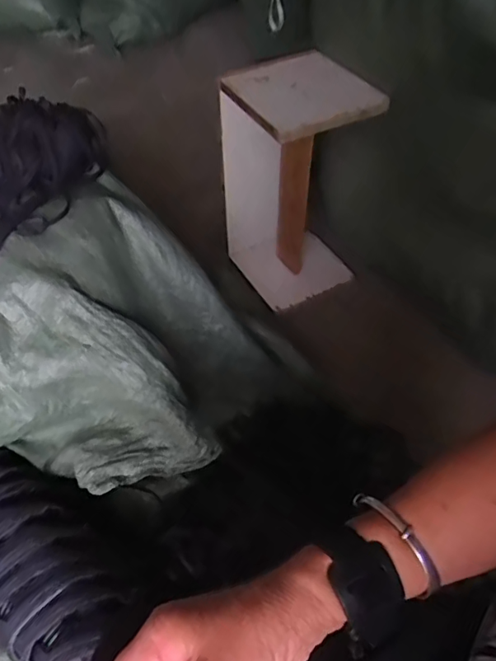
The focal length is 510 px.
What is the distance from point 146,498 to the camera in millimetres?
746

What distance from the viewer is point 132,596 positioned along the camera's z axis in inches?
22.56

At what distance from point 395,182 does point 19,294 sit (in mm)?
797

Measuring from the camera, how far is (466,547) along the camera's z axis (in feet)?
0.947

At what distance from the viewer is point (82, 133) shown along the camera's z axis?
75.8cm

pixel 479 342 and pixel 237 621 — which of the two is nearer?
pixel 237 621

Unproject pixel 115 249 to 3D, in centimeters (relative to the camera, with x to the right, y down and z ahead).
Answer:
(-19.5, -11.9, 74.4)

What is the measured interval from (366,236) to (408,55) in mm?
521

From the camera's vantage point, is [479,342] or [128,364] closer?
[128,364]

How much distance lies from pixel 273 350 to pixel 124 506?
0.370 m

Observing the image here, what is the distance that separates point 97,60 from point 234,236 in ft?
3.944

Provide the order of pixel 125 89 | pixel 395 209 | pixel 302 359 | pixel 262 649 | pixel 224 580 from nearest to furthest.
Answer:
pixel 262 649, pixel 224 580, pixel 302 359, pixel 395 209, pixel 125 89

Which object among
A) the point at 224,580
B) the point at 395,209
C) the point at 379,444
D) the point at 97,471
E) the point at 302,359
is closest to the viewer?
the point at 224,580

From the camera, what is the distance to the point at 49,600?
0.569 meters

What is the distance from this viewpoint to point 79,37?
202.2 centimetres

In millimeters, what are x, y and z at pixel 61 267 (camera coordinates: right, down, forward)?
(-249, -84, 676)

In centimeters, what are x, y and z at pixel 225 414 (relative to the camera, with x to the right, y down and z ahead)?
(-4.0, 14.8, 89.8)

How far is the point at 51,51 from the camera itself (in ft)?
6.164

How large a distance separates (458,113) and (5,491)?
34.83 inches

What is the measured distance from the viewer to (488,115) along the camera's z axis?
734mm

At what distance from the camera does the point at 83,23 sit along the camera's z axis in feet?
6.544

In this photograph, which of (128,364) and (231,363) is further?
(231,363)

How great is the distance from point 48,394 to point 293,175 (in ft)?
2.030
